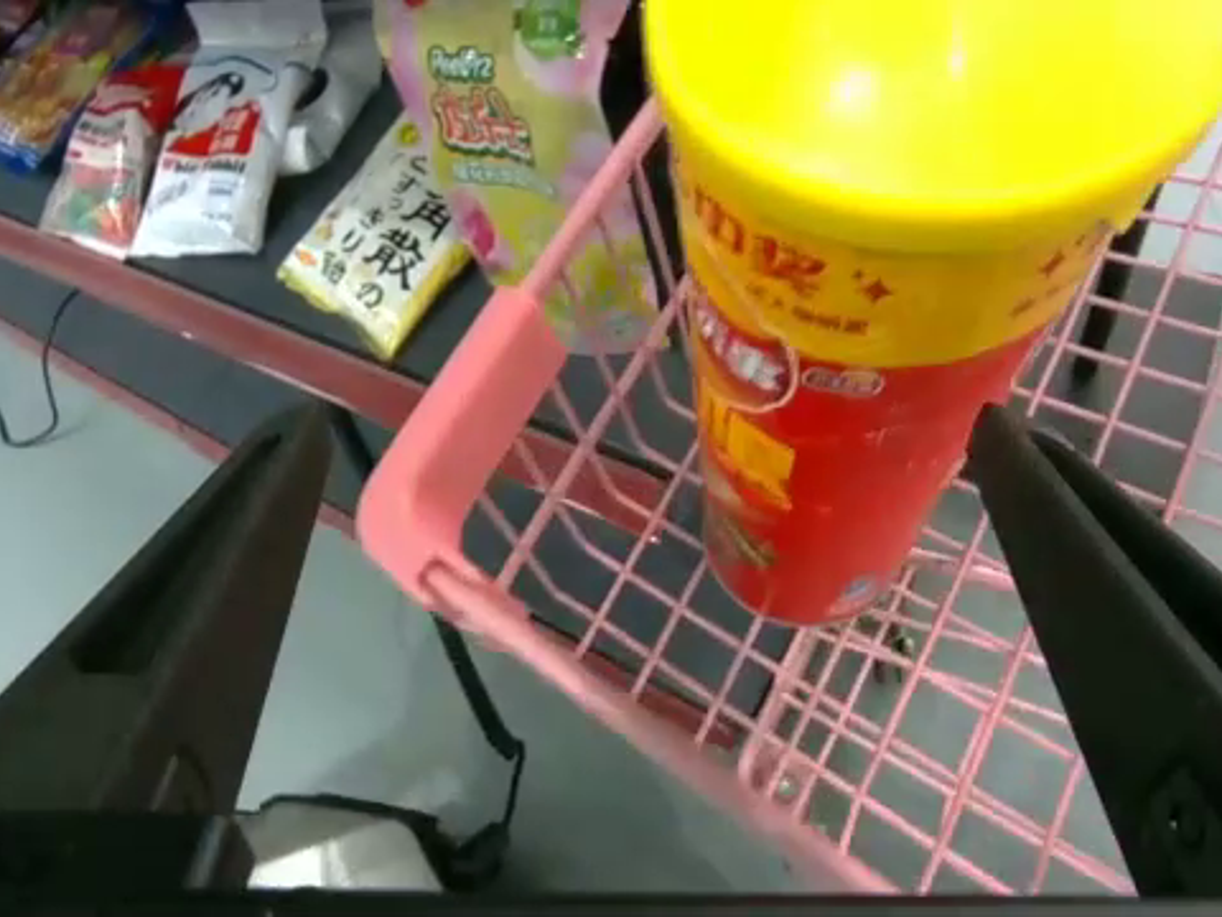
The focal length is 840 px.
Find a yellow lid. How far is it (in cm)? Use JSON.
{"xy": [933, 126], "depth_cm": 8.7}
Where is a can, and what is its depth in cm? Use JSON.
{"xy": [899, 225], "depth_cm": 8.9}
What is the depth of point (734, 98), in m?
0.094
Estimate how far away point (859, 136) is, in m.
0.089
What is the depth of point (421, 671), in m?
0.982
